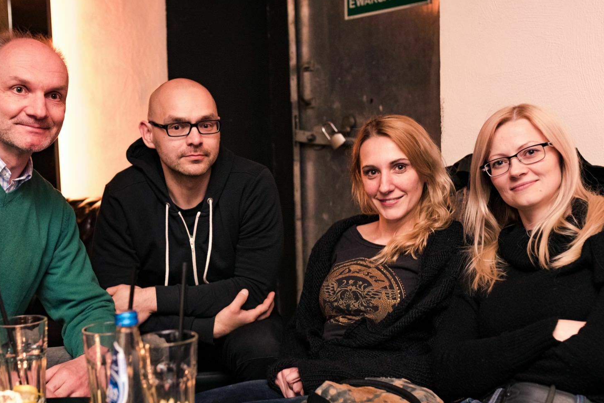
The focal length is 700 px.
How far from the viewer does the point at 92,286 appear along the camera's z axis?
2.04m

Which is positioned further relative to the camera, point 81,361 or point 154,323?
point 154,323

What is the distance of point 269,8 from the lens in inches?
159

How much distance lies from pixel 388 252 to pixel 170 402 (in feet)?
3.46

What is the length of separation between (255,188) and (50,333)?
1040 mm

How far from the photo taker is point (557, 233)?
1.84 m

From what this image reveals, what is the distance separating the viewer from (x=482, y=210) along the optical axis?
80.4 inches

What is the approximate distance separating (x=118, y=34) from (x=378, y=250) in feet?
7.54

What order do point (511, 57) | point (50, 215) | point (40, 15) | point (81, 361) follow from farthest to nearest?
1. point (40, 15)
2. point (511, 57)
3. point (50, 215)
4. point (81, 361)

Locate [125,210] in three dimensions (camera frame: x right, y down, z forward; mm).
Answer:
(-632, 32, 2468)

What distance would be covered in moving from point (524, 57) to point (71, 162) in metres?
2.45

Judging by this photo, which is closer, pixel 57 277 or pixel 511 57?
pixel 57 277

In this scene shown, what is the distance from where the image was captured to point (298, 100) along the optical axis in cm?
392

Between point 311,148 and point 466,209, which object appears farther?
point 311,148

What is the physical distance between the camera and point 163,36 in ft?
12.3

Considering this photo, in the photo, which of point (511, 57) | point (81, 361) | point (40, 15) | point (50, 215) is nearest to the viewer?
point (81, 361)

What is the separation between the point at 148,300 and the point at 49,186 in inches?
19.8

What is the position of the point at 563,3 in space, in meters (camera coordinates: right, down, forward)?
(0.83, -0.63, 2.26)

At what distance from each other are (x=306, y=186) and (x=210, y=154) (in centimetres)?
152

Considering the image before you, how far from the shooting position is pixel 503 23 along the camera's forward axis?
2398mm

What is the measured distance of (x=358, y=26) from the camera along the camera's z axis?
3642mm

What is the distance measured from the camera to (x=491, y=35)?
243 centimetres

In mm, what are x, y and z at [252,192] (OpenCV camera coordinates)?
(-185, -33, 2569)
